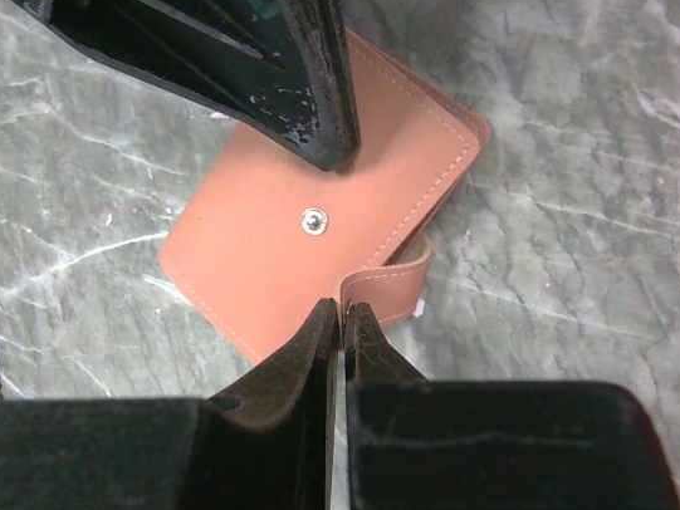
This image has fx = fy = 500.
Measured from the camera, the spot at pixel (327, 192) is 15.5 centimeters away.
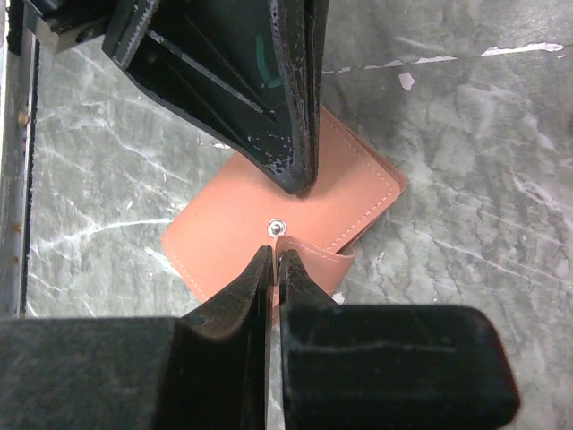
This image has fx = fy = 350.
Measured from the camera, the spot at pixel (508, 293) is 15.2 centimeters away.
